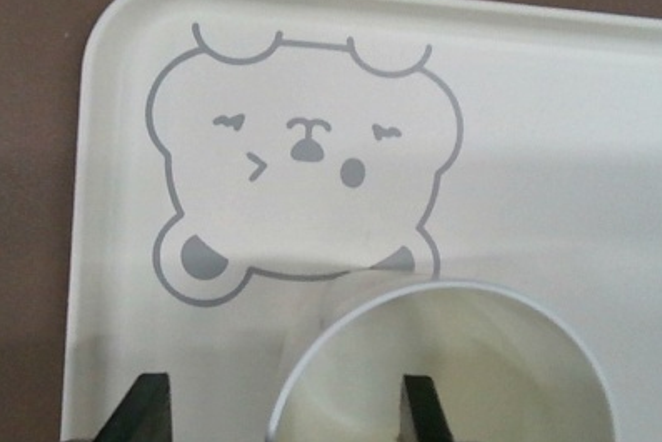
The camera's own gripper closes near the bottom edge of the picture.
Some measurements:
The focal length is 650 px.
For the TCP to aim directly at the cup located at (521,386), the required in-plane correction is 6.8 cm right and 0.1 cm up.
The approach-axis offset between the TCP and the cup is 2.4 cm.
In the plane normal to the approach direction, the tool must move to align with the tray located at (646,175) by 12.4 cm right and 5.9 cm up.
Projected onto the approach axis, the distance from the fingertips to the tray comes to 6.8 cm.
